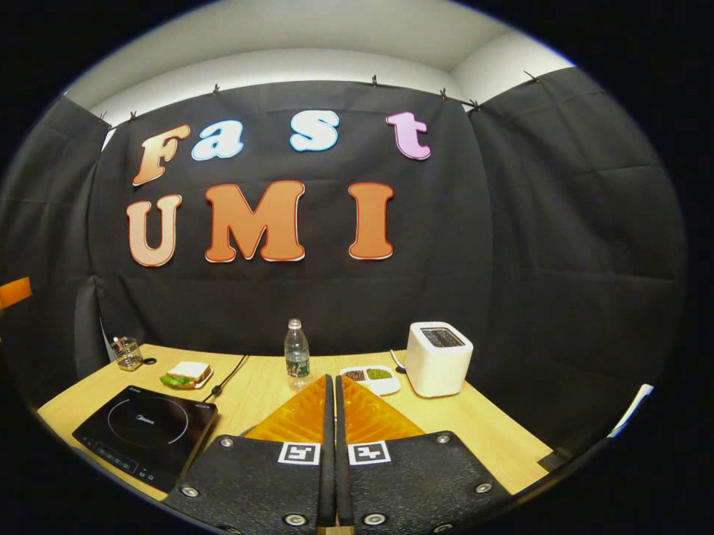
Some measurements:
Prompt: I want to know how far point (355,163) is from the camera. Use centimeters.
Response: approx. 78.6 centimeters

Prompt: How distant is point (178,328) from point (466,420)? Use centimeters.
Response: approx. 97.9 centimeters

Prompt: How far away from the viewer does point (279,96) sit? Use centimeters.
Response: approx. 72.3 centimeters

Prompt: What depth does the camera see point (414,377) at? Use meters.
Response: approx. 0.502 meters

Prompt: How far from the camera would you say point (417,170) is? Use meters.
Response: approx. 0.831 meters

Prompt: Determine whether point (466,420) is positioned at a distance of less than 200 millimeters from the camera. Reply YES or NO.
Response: NO

